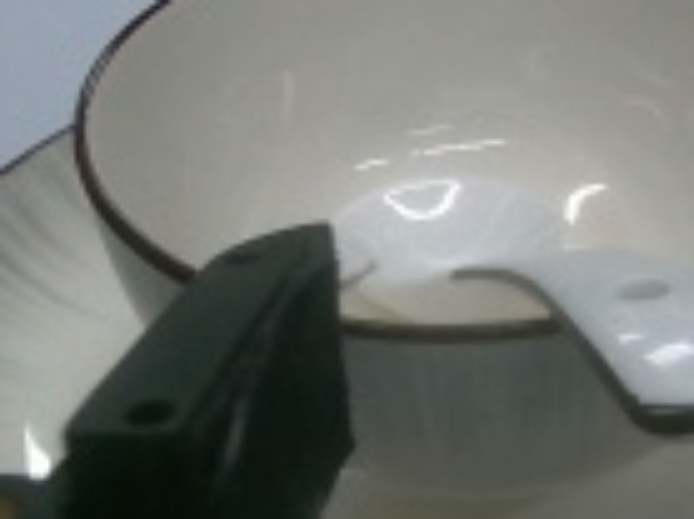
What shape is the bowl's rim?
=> round
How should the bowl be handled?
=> gently, keeping it level
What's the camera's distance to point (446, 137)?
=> About 216 mm
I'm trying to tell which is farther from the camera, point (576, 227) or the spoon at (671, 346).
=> Point (576, 227)
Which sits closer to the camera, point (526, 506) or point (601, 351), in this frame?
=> Point (601, 351)
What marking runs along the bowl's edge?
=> a thin dark brown line
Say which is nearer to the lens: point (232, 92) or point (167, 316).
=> Point (167, 316)
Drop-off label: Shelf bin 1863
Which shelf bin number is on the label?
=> 1863
